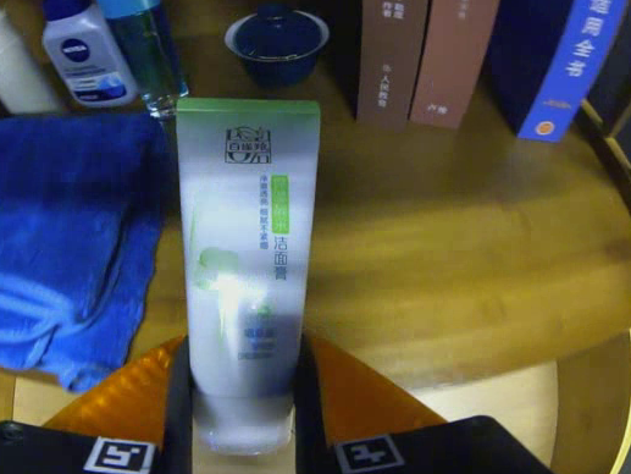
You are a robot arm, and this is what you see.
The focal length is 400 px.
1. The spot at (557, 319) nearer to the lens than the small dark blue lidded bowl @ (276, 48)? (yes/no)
Yes
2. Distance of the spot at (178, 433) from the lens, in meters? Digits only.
0.083
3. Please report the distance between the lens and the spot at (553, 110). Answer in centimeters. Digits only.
23.2
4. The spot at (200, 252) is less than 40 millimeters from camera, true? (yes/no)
No
